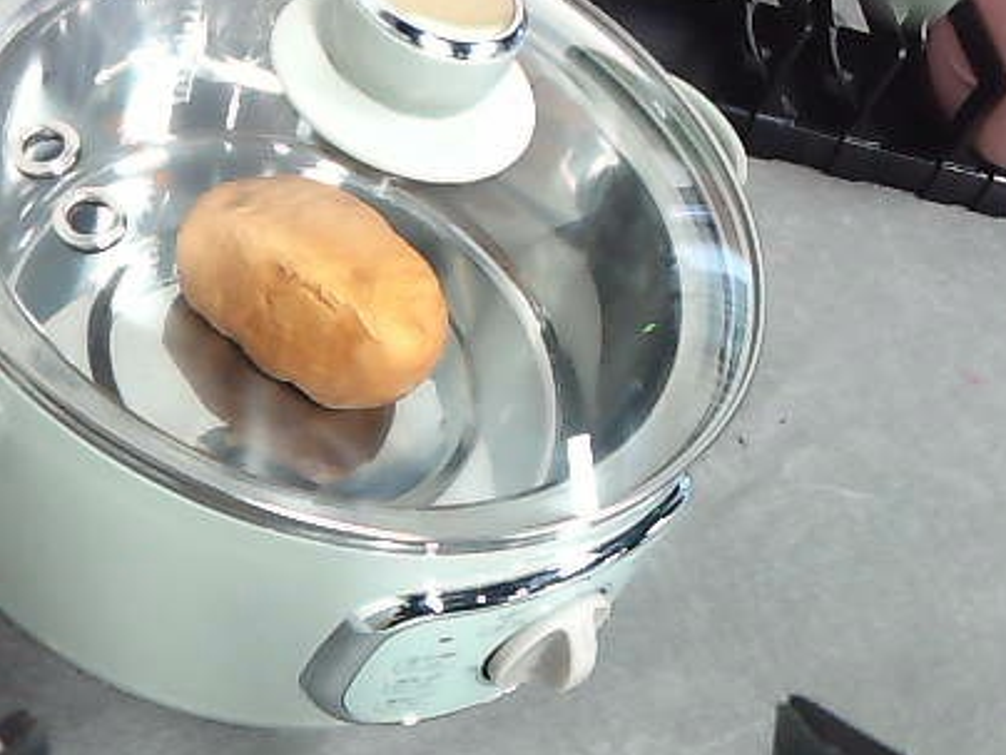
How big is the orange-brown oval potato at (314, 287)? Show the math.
Real span ≈ 9.0 cm
Opposite edges: (208, 192), (420, 381)
Span in pixels = √((420 - 208)² + (381 - 192)²) = 284 px
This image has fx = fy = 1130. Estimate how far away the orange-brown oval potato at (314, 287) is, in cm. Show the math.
Depth = focal length · real span / span in pixels = 1130 · 9.0 / 284 = 35.8 cm
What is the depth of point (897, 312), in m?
0.592
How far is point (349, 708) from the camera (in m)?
0.307
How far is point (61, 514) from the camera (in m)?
0.270
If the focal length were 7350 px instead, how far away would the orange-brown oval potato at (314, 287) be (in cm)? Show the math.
Depth = focal length · real span / span in pixels = 7350 · 9.0 / 284 = 232.9 cm
